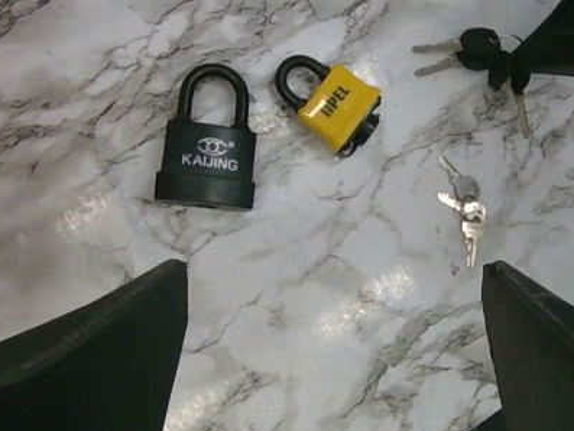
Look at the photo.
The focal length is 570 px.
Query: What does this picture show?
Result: Two padlocks, one black and one yellow, lie on a marble-patterned surface with some keys to their right, and dark gripper parts show at the edges.
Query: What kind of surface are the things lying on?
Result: They are on a pale surface with a grey and brown marble pattern.
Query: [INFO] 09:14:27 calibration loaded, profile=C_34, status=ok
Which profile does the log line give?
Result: The log line gives the profile as C_34.
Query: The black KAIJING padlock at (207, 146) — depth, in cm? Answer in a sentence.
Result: Judging by eye, the black KAIJING padlock at (207, 146) is 34 cm from the camera.
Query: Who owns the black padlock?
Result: The photo can't tell me who owns it.
